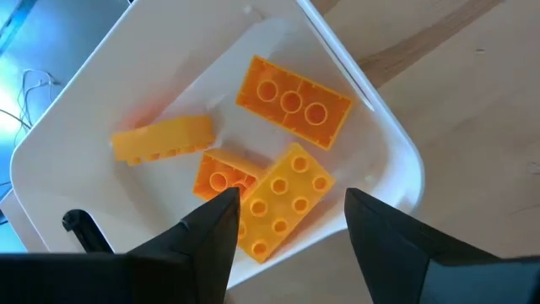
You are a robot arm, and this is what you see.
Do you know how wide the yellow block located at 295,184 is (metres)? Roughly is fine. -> To grasp the yellow block located at 295,184, the gripper must open about 0.03 m.
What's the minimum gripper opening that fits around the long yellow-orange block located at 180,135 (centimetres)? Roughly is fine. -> Edge to edge, the long yellow-orange block located at 180,135 spans 2 cm.
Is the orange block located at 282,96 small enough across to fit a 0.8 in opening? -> no
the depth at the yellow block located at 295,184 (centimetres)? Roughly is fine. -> Seen from the camera, the yellow block located at 295,184 lies at a depth of 15 cm.
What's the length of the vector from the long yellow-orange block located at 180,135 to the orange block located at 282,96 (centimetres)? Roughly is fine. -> Measured point to point, the long yellow-orange block located at 180,135 and the orange block located at 282,96 are 7 cm apart.
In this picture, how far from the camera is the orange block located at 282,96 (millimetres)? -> The distance from the camera to the orange block located at 282,96 is 160 mm.
